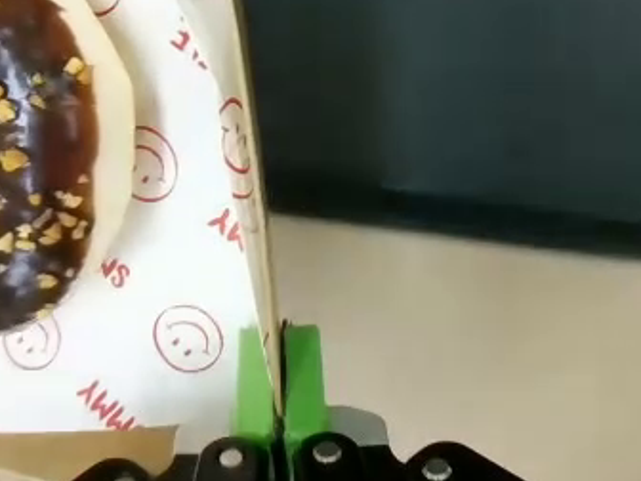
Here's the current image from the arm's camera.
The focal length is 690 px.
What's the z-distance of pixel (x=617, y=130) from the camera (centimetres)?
24.9 cm

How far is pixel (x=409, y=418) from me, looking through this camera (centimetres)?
30.4 cm

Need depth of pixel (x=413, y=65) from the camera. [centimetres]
25.6 cm

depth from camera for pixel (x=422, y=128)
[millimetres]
263 mm

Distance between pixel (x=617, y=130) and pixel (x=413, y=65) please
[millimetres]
84 mm

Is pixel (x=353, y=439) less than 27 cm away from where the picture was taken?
yes

